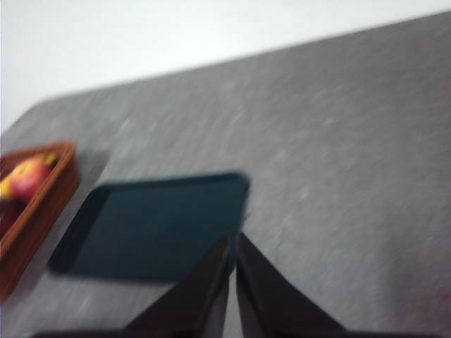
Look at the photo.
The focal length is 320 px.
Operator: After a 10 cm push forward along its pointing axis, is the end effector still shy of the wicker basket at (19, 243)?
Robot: yes
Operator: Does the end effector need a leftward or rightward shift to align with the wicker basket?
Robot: left
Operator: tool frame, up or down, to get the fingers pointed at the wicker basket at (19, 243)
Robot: down
